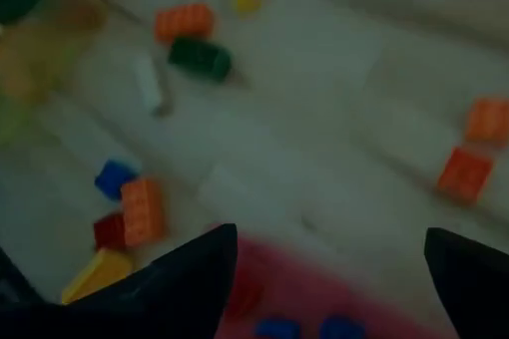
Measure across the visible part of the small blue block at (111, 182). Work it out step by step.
Real size ≈ 3.7 cm
Edges: (104, 193), (125, 164)
Apparent size = √((125 - 104)² + (193 - 164)²) = 36 px
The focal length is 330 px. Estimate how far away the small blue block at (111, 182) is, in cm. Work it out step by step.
Depth = focal length × real size / apparent size = 330 × 3.7 / 36 = 33.9 cm
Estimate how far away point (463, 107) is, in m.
0.27
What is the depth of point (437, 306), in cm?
25.2
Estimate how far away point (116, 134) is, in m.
0.38
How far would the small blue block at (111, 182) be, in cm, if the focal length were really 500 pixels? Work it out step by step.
Depth = focal length × real size / apparent size = 500 × 3.7 / 36 = 51.4 cm
